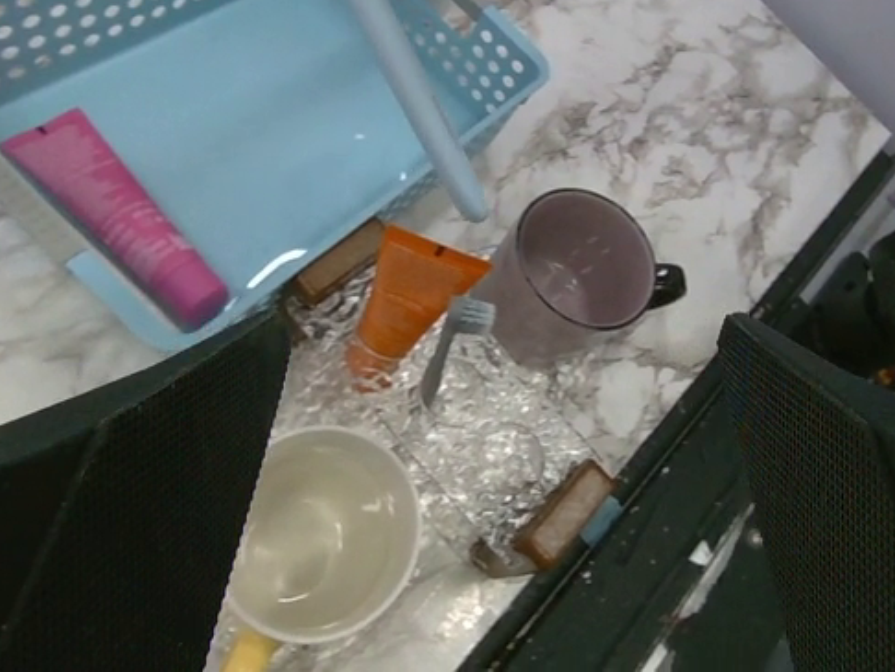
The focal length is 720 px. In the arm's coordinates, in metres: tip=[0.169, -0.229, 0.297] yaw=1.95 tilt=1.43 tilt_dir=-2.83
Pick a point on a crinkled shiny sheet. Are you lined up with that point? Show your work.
Crinkled shiny sheet: at (492, 433)
Spot straight below the gripper: (307, 535)
Error right in the picture ≈ 0.100 m
Error up in the picture ≈ 0.065 m
Picture right, in the arm's axes = (cos(yaw), sin(yaw)) = (cos(1.95), sin(1.95)) = (-0.370, 0.929)
Picture up, in the arm's axes = (-sin(yaw), cos(yaw)) = (-0.929, -0.370)
Move = error right · picture right + error up · picture up = 0.100 · (-0.370, 0.929) + 0.065 · (-0.929, -0.370) = (-0.097, 0.069) m
Goal = tip + move = (0.169, -0.229) + (-0.097, 0.069) = (0.072, -0.160) m
Distance to move = √((-0.097)² + 0.069²) = 0.119 m
Lined up (within 0.02 m)? 0.119 ≥ 0.02, so no
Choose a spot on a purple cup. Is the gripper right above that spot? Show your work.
Purple cup: at (575, 277)
Spot straight below the gripper: (307, 535)
Error right in the picture ≈ 0.149 m
Error up in the picture ≈ 0.172 m
Picture right, in the arm's axes = (cos(yaw), sin(yaw)) = (cos(1.95), sin(1.95)) = (-0.370, 0.929)
Picture up, in the arm's axes = (-sin(yaw), cos(yaw)) = (-0.929, -0.370)
Move = error right · picture right + error up · picture up = 0.149 · (-0.370, 0.929) + 0.172 · (-0.929, -0.370) = (-0.215, 0.075) m
Goal = tip + move = (0.169, -0.229) + (-0.215, 0.075) = (-0.046, -0.154) m
Distance to move = √((-0.215)² + 0.075²) = 0.228 m
Lined up (within 0.02 m)? 0.228 ≥ 0.02, so no
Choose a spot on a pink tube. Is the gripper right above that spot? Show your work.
Pink tube: at (115, 212)
Spot straight below the gripper: (307, 535)
Error right in the picture ≈ -0.128 m
Error up in the picture ≈ 0.151 m
Picture right, in the arm's axes = (cos(yaw), sin(yaw)) = (cos(1.95), sin(1.95)) = (-0.370, 0.929)
Picture up, in the arm's axes = (-sin(yaw), cos(yaw)) = (-0.929, -0.370)
Move = error right · picture right + error up · picture up = -0.128 · (-0.370, 0.929) + 0.151 · (-0.929, -0.370) = (-0.093, -0.175) m
Goal = tip + move = (0.169, -0.229) + (-0.093, -0.175) = (0.076, -0.404) m
Distance to move = √((-0.093)² + (-0.175)²) = 0.198 m
Lined up (within 0.02 m)? 0.198 ≥ 0.02, so no
